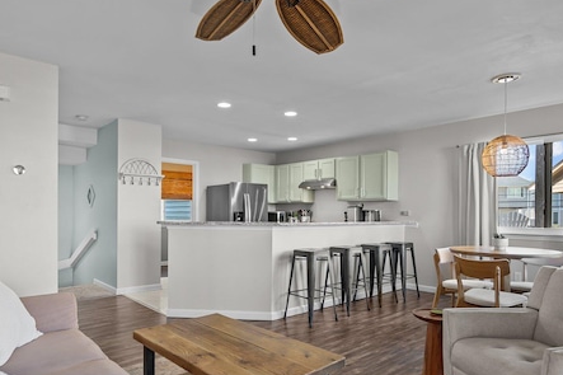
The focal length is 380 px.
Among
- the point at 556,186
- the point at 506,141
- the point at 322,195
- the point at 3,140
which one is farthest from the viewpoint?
the point at 322,195

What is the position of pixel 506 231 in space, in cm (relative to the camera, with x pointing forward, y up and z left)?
(532, -62, -304)

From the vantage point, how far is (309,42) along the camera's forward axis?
7.32ft

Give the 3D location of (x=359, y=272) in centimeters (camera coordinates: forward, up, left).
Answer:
(509, -114, -102)

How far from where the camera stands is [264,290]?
14.0ft

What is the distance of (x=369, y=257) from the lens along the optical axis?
5523mm

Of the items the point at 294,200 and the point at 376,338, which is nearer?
the point at 376,338

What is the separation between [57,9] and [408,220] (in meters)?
5.41

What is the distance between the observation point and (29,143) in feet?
11.1

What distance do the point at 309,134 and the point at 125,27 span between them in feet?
13.6

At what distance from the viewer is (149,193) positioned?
5758mm

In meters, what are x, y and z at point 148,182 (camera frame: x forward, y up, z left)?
(5.76, 0.07, 2.04)

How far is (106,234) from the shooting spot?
5.72m

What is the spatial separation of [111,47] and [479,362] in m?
3.43

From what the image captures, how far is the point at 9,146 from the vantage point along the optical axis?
129 inches

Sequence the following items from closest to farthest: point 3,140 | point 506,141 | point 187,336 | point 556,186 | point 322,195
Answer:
point 187,336
point 3,140
point 506,141
point 556,186
point 322,195

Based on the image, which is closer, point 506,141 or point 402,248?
point 506,141

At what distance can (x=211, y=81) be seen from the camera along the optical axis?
4.02 m

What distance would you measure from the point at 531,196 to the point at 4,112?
20.0ft

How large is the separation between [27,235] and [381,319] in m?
3.70

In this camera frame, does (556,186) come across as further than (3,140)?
Yes

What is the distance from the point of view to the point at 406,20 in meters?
2.82

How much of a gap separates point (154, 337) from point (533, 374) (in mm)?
1923
